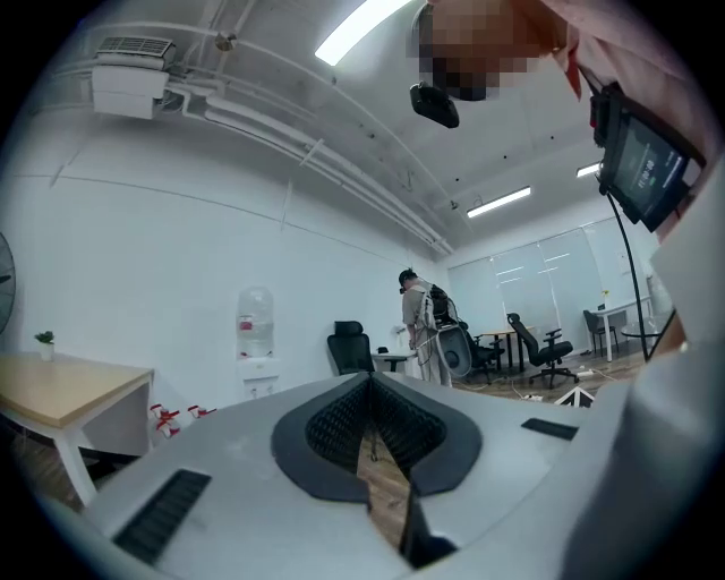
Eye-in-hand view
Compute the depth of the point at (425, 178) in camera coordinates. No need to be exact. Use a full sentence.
The point at (425, 178) sits 2.9 metres from the camera.
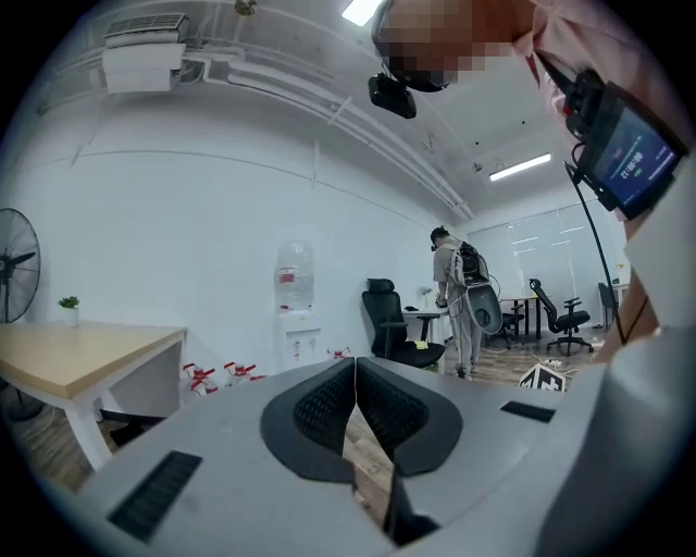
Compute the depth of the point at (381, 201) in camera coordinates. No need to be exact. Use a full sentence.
The point at (381, 201) sits 2.0 metres from the camera.
